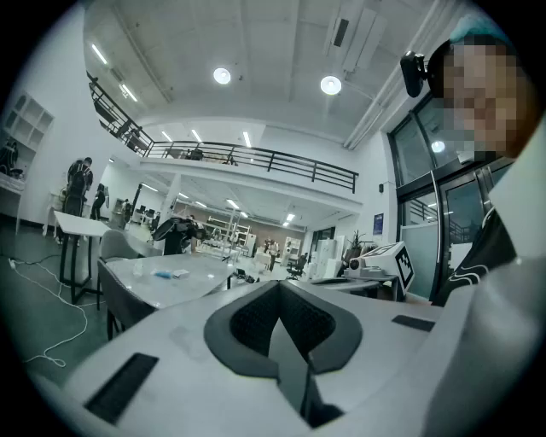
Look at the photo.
Estimate the distance between the camera and the spot at (x=336, y=255).
(A) 24.1 feet
(B) 2.3 feet
(C) 5.1 feet
(D) 11.1 feet
(D) 11.1 feet

Does the spot at (x=283, y=131) or the spot at (x=310, y=235) sit farther from the camera?
(A) the spot at (x=283, y=131)
(B) the spot at (x=310, y=235)
(B) the spot at (x=310, y=235)

How far off is the spot at (x=283, y=131) from the spot at (x=373, y=126)?
(A) 4.5 feet
(B) 2.3 feet
(C) 1.1 feet
(D) 9.0 feet
(D) 9.0 feet

What depth does the camera see the spot at (x=373, y=126) at?
(A) 8.6 feet
(B) 5.9 feet
(C) 12.5 feet
(A) 8.6 feet

Camera-to-spot at (x=313, y=224) range?
(A) 19.1 feet
(B) 8.9 feet
(A) 19.1 feet

Give the depth of the spot at (x=294, y=228) relative to the camera.
(A) 2.3 feet
(B) 4.7 feet
(C) 20.1 feet
(D) 9.7 feet
(C) 20.1 feet

